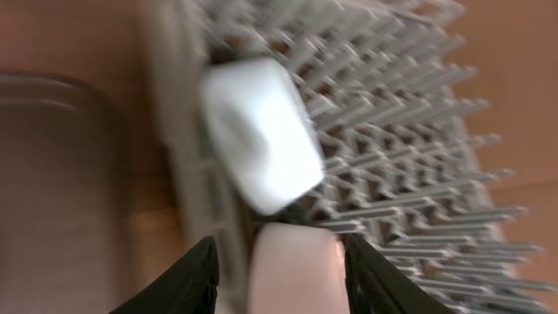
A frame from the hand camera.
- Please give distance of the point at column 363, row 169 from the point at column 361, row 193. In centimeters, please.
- approx. 2.9 centimeters
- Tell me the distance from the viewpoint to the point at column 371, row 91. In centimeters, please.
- approx. 40.3 centimeters
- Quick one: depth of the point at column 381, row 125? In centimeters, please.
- approx. 39.0 centimeters
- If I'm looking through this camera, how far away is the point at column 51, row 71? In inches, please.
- approx. 8.9 inches
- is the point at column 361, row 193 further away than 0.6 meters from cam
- no
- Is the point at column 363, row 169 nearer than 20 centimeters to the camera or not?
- no
